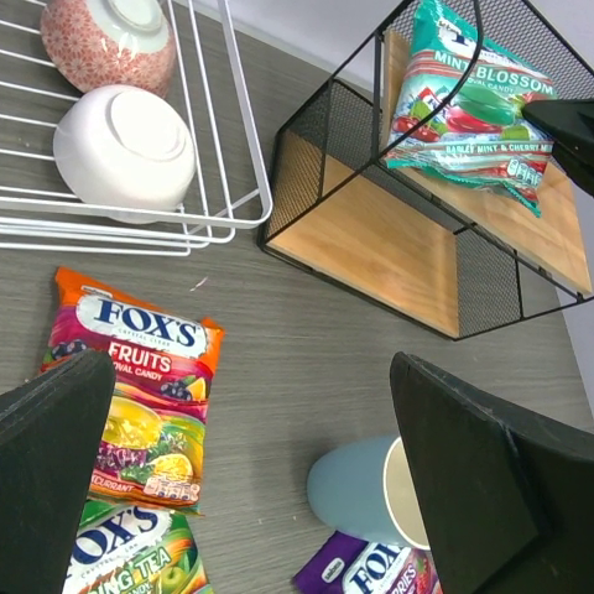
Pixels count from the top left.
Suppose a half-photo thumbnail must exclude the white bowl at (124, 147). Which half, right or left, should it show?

Right

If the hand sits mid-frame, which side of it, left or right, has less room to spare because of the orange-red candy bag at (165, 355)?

Left

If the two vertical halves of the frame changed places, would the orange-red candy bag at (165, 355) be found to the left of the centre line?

No

